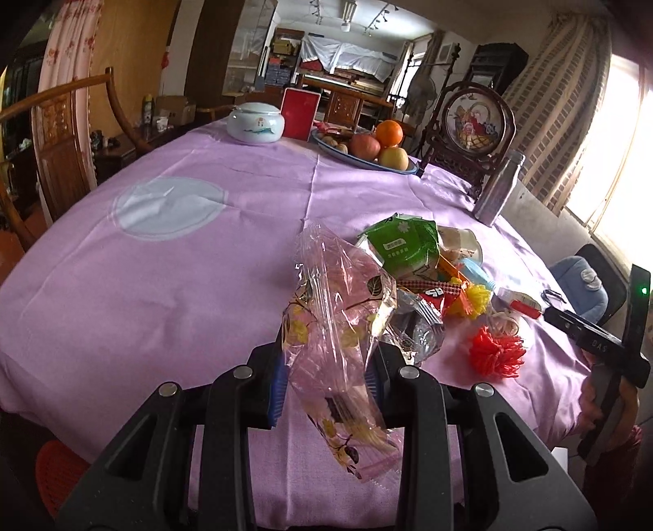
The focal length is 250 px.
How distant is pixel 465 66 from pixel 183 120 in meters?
2.56

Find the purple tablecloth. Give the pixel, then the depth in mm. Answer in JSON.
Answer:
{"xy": [163, 286], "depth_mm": 175}

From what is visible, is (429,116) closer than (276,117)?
No

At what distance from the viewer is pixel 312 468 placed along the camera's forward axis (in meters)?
0.11

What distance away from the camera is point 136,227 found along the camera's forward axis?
21.2 cm

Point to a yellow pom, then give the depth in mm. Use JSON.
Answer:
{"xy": [475, 300], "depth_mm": 225}

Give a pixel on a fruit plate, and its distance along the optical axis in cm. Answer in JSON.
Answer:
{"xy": [367, 159], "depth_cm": 57.2}

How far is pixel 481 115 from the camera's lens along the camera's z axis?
0.52 m

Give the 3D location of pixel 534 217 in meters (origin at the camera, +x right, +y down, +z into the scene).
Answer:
(1.211, -0.254, 1.071)

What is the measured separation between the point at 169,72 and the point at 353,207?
2542 mm

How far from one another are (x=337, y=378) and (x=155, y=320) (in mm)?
152

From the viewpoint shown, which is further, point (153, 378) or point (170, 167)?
point (170, 167)

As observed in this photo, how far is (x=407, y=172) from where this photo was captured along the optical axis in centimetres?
57.6

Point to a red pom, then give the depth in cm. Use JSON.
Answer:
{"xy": [495, 353], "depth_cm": 17.4}

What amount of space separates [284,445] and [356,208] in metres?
0.32

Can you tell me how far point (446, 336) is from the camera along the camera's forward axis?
0.711 feet

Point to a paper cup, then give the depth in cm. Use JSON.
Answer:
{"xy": [463, 242], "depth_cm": 30.5}

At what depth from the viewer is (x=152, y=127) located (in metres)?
1.51

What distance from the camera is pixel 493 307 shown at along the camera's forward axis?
0.842ft

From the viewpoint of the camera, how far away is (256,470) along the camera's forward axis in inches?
3.85

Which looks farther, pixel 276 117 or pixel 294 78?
pixel 294 78

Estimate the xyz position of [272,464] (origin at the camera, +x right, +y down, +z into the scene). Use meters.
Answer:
(-0.031, 0.113, 0.103)

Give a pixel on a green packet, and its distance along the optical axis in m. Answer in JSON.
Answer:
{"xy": [402, 244], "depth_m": 0.238}
